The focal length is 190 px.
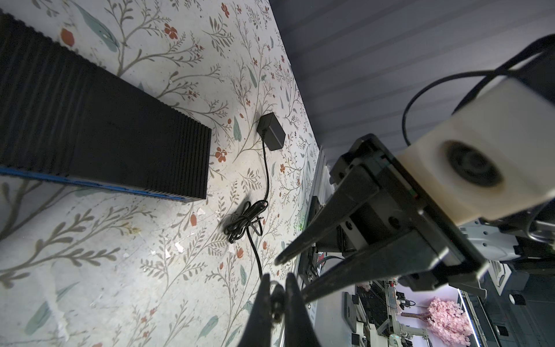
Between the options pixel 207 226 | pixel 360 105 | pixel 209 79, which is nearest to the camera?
pixel 207 226

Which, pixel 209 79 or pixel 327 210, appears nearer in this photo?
pixel 327 210

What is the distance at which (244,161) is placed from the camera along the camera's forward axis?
0.277 metres

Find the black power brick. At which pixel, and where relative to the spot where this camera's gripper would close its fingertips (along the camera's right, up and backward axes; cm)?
(271,132), offset (-0.9, 11.3, -22.2)

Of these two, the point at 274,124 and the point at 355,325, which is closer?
the point at 274,124

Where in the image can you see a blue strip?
[89,184]

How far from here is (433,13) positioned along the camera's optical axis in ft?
1.328

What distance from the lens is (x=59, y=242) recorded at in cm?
11.2

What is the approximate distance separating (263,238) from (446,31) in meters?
0.549

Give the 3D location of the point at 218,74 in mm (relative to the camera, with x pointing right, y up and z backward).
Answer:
(-77, 121, -254)

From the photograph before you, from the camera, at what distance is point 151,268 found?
0.499ft

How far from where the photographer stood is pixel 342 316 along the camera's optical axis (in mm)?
594

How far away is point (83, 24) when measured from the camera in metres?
0.136

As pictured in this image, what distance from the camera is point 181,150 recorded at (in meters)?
0.160

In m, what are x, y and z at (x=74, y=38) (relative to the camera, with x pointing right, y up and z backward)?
(-0.136, 0.085, -0.131)

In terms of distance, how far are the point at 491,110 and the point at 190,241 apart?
209 millimetres

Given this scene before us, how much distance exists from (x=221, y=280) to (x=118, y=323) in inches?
3.71

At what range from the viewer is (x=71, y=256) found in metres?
0.115

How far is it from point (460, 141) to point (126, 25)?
23.7 centimetres

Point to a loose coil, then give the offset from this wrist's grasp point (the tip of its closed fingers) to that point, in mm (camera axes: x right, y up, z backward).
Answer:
[244, 222], offset (-41, -7, -152)
